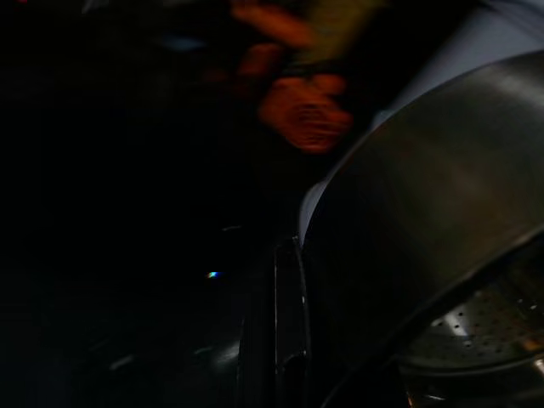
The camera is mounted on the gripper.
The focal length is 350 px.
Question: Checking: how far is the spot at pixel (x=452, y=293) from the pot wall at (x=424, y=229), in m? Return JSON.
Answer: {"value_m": 0.013}

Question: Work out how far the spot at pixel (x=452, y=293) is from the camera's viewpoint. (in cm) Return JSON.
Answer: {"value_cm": 5.8}

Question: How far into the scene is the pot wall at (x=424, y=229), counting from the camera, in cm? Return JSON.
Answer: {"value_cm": 6.6}

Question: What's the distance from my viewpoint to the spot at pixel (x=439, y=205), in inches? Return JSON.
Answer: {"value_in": 2.6}

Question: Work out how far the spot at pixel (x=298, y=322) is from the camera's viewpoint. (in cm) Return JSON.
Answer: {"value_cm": 6.9}

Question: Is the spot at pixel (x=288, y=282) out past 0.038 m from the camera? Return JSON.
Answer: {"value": true}

